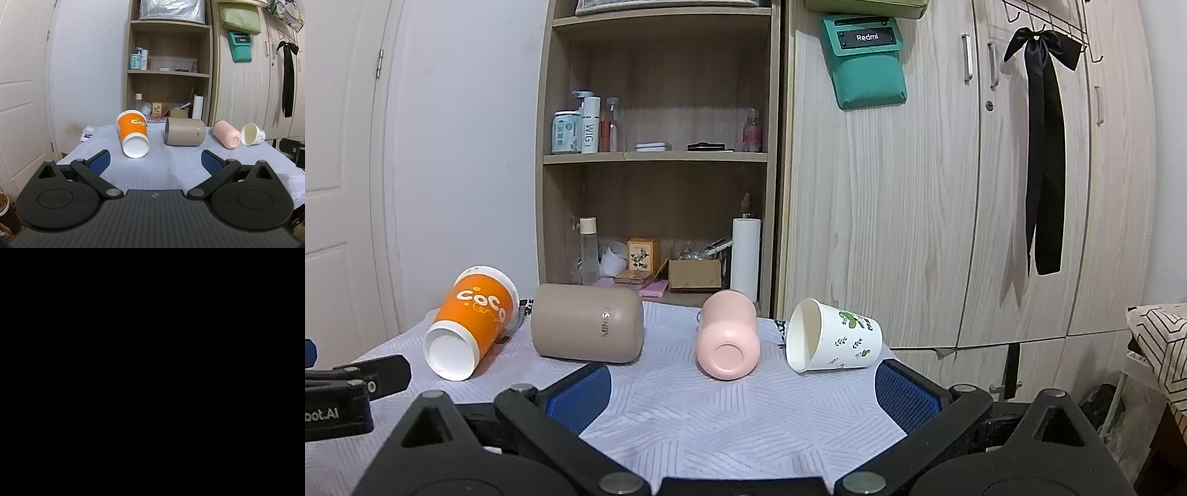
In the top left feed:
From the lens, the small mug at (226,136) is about 14.3 inches away.
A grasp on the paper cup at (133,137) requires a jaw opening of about 2.8 inches.
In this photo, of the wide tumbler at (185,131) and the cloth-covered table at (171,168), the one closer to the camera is the cloth-covered table.
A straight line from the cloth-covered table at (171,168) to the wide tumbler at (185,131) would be 4.4 inches long.
